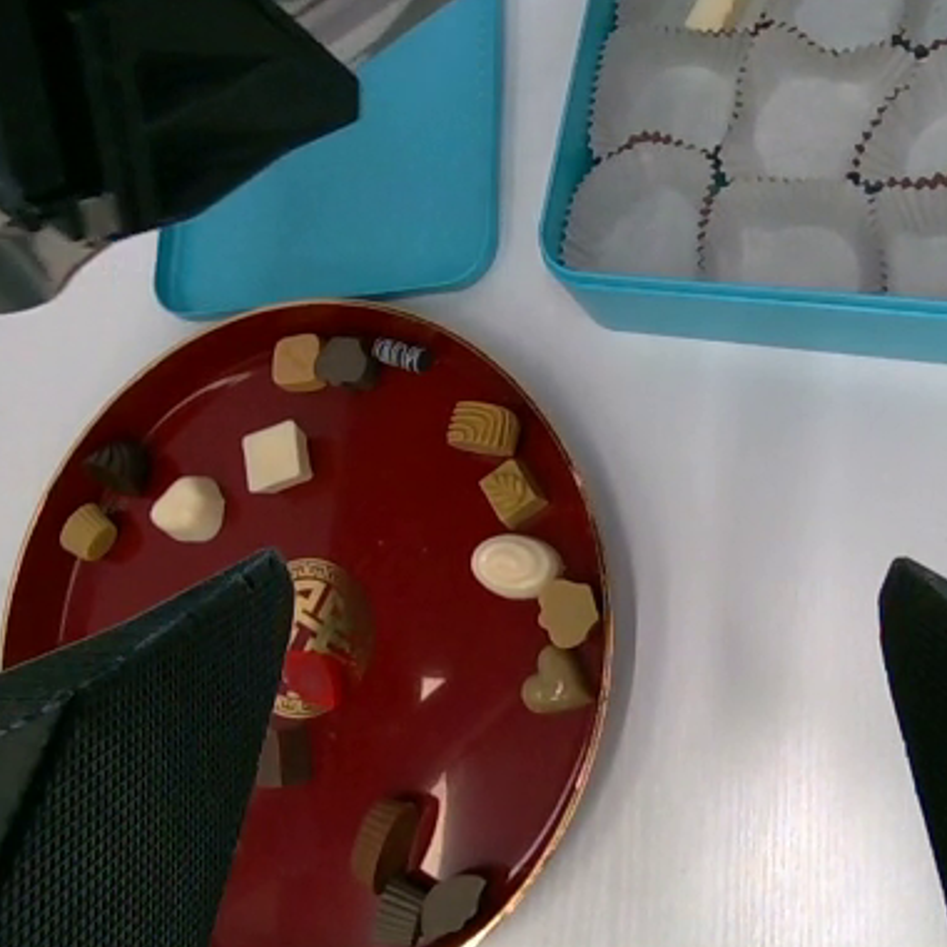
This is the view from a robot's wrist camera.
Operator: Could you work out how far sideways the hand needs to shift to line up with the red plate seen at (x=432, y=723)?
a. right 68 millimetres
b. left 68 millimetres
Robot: b. left 68 millimetres
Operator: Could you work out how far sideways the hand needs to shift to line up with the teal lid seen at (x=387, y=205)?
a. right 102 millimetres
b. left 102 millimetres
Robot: b. left 102 millimetres
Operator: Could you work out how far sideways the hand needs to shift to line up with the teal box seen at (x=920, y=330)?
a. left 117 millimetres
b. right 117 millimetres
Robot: b. right 117 millimetres
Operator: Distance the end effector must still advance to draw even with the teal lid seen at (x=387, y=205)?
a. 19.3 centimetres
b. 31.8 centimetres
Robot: b. 31.8 centimetres
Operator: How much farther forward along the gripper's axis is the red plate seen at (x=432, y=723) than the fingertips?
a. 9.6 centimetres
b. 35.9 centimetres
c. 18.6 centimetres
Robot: a. 9.6 centimetres
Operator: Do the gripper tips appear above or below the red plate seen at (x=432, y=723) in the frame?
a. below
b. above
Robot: b. above
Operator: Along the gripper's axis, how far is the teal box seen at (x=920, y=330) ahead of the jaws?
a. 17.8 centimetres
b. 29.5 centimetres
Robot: a. 17.8 centimetres
